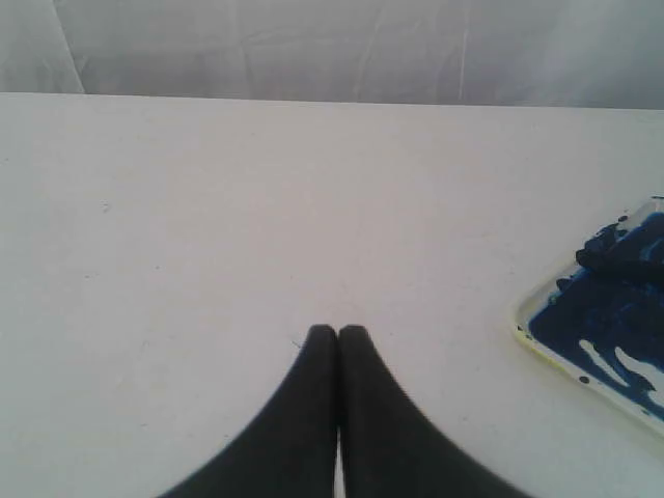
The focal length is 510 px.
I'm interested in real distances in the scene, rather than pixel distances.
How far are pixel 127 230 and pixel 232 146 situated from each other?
191 millimetres

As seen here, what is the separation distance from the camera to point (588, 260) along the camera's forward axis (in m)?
0.409

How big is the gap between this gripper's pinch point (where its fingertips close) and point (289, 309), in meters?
0.253

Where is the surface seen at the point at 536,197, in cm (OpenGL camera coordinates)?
(20.3, 2.8, -50.4)

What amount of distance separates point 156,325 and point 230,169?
236 millimetres

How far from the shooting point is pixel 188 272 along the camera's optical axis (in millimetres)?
406

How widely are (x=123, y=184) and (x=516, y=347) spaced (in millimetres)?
402

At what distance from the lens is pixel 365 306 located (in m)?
0.373

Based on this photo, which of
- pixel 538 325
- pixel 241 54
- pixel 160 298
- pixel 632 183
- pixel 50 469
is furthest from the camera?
pixel 241 54

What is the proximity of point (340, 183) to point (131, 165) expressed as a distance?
232 millimetres

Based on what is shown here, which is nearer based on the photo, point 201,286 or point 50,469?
point 50,469

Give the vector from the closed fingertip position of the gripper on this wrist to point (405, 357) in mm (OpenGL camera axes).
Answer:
(47, -54, -213)

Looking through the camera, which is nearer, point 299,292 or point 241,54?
point 299,292

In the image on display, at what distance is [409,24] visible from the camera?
708 millimetres

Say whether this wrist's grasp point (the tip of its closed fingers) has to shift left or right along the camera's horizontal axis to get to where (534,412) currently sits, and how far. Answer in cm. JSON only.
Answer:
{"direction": "right", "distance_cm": 11.7}

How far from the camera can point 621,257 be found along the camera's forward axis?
414mm

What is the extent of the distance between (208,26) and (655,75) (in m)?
0.627

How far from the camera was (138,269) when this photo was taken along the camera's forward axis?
1.344ft

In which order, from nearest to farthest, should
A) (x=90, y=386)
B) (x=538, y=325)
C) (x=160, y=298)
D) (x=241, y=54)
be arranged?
(x=90, y=386)
(x=538, y=325)
(x=160, y=298)
(x=241, y=54)

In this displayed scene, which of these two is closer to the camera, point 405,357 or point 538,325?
point 405,357

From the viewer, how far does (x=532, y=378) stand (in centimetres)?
32.0

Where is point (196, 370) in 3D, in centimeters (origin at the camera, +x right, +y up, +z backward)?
(-8.5, -9.2, -32.4)

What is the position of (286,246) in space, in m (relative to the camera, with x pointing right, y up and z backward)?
(-0.037, -0.018, -0.435)

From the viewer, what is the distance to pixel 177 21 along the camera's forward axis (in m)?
0.731

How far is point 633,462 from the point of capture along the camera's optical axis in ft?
0.901

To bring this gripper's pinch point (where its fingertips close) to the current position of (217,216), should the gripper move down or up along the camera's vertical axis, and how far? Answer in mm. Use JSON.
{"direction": "up", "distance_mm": 41}

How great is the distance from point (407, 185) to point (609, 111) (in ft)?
1.177
